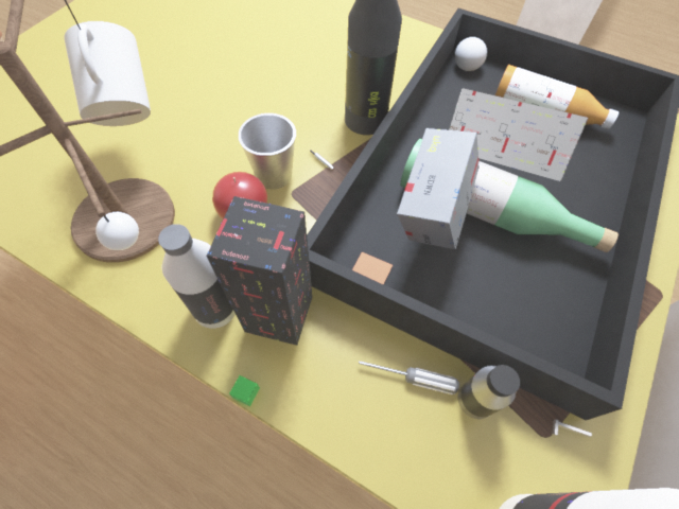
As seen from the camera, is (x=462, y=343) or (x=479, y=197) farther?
(x=479, y=197)

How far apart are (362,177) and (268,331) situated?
0.261m

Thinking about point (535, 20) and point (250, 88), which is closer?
point (250, 88)

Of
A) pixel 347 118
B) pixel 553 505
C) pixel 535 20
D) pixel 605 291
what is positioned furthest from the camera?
pixel 535 20

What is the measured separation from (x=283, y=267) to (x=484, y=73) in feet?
2.149

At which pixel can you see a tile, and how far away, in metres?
(372,267), 0.615 metres

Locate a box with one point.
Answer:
(519,133)

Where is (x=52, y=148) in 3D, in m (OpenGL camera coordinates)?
(-0.475, 0.175, -0.722)

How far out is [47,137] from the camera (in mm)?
735

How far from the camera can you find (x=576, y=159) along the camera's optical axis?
728 millimetres

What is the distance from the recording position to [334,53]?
85.8 centimetres

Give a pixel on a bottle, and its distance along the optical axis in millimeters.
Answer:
(553, 95), 726 millimeters

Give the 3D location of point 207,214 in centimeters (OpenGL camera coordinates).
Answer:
(-20.1, 6.0, -66.3)

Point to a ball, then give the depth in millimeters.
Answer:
(470,54), 790 millimeters

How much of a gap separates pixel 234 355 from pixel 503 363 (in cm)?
32.8

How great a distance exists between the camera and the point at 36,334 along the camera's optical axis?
4.112 feet

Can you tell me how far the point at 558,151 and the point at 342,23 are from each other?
0.552 m

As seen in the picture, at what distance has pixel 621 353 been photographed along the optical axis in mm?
489

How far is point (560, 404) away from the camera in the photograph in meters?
0.522

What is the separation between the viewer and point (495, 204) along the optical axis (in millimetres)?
605

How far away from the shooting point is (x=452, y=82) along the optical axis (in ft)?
2.683
